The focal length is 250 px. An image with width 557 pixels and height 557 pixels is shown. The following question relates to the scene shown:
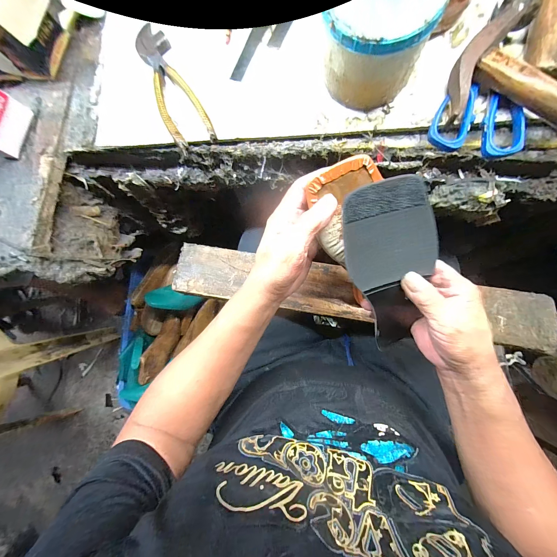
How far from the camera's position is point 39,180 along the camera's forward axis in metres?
0.347

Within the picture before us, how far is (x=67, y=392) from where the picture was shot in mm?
1081

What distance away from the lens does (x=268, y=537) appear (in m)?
0.165

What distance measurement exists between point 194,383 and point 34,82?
50.4 cm

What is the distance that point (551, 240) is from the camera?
0.560 meters

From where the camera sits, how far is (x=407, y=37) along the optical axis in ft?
0.674

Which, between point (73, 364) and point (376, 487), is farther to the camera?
point (73, 364)

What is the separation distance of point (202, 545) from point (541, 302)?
0.530 meters

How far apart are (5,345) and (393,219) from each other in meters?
1.030

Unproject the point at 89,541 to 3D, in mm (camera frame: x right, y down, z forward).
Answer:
(-124, 172, 161)

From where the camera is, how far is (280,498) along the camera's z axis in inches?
7.52

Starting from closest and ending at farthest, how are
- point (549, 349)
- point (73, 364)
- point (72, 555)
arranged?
point (72, 555) → point (549, 349) → point (73, 364)

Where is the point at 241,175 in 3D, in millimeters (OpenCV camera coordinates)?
(-53, -146, 348)

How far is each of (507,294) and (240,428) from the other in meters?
0.452

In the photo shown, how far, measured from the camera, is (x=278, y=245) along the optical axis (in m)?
0.249

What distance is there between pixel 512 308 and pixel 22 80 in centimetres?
82.2

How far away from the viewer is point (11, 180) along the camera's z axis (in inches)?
14.03

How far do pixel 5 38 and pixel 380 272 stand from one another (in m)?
0.531

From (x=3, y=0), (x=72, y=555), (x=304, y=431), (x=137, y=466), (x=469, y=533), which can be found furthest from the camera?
(x=3, y=0)

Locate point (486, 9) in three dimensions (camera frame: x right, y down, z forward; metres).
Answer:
(0.231, -0.299, 0.273)

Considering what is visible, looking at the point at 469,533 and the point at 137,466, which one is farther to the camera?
the point at 137,466

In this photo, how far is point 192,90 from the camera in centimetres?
30.4
